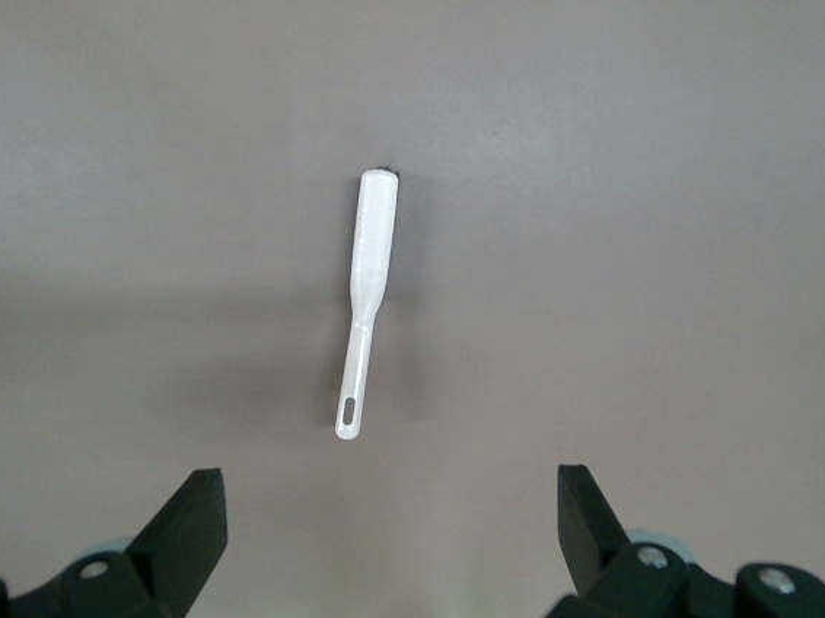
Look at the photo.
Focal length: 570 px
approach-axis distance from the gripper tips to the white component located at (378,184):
17 in.
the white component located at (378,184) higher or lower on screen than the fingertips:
Higher.
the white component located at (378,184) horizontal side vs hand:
Left.
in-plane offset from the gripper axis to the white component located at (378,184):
Left by 1 in; up by 4 in.
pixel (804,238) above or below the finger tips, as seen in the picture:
Above.
